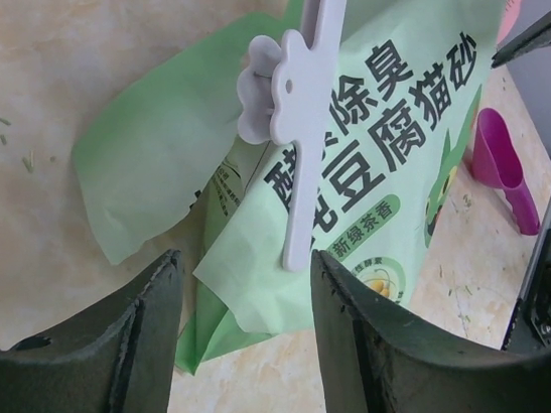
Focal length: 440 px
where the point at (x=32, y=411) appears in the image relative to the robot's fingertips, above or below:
below
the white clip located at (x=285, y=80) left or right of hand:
right
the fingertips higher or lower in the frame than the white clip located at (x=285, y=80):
lower
